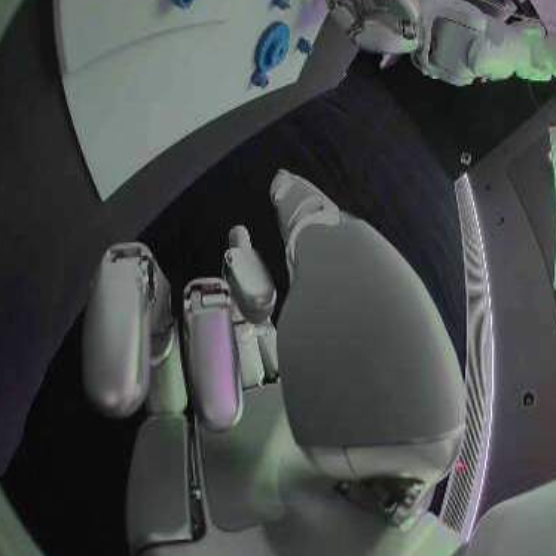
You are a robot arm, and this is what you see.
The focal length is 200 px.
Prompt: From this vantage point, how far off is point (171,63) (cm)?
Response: 12.5 cm.

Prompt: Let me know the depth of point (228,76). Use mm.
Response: 197 mm.

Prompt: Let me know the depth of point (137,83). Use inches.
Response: 4.4 in.

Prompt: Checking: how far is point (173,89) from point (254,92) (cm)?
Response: 16.7 cm.

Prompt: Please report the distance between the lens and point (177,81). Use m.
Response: 0.145 m.

